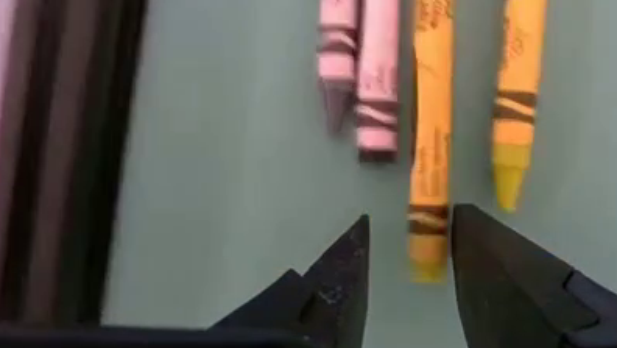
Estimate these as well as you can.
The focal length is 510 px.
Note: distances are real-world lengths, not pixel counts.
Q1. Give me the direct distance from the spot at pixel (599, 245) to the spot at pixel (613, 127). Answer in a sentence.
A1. I'd say 2.6cm.

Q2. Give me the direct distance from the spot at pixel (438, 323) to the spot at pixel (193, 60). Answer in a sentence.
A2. I'd say 8.4cm.

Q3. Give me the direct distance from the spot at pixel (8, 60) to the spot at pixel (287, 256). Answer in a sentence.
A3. I'd say 7.9cm.

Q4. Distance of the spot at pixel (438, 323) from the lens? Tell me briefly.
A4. About 11.4cm.

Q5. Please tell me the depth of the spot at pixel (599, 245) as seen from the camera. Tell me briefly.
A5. 10.6cm or so.

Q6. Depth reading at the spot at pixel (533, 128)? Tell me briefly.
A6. Depth: 10.8cm.

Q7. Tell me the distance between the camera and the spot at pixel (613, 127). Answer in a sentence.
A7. The camera is 10.5cm from the spot at pixel (613, 127).

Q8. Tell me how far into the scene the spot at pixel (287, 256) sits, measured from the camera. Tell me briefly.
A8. About 12.0cm.

